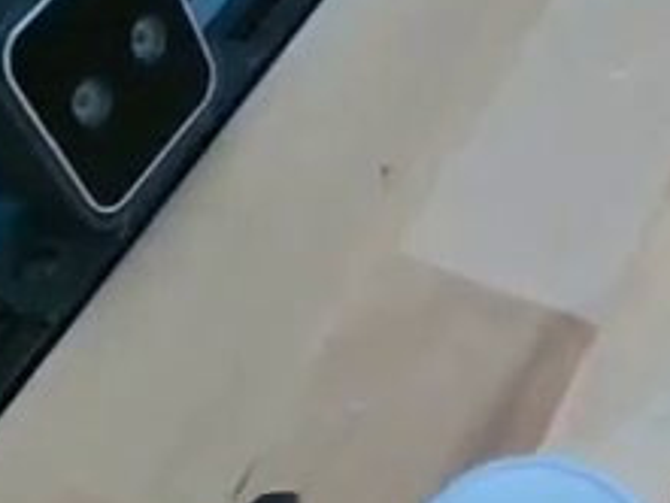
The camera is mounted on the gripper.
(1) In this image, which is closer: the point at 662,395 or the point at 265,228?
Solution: the point at 662,395
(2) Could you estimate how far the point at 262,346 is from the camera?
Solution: approx. 18.6 centimetres
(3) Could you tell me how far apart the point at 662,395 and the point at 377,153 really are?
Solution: approx. 8.0 centimetres
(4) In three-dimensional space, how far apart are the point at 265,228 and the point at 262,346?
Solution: approx. 2.8 centimetres
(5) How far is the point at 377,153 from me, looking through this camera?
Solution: approx. 21.0 centimetres
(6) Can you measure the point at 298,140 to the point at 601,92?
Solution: approx. 6.5 centimetres
